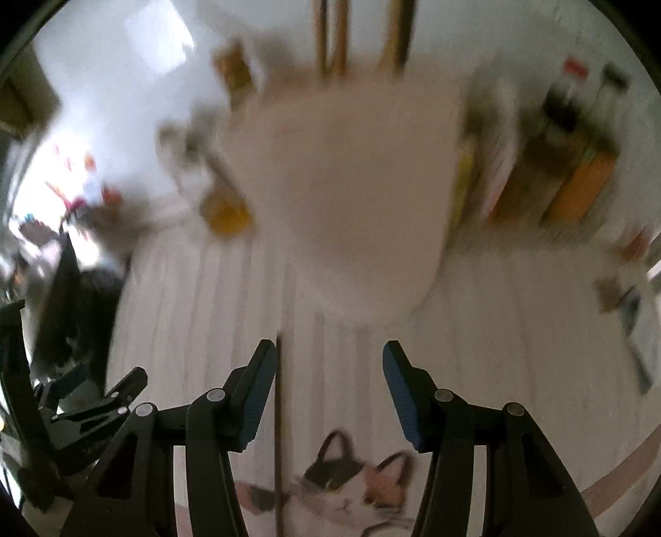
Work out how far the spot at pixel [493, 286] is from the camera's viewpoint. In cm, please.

25.2 cm

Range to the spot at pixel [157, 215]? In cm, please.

42.9 cm

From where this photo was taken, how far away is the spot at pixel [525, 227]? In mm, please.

263 mm

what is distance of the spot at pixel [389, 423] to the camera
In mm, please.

221 mm

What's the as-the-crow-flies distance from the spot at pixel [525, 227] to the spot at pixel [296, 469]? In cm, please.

40.6 cm

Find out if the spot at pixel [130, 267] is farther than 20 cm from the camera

Yes

